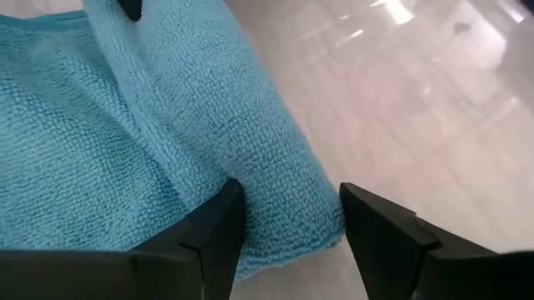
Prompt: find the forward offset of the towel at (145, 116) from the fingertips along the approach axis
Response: 1.7cm

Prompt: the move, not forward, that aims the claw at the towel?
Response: 6.3cm to the left / 3.0cm up

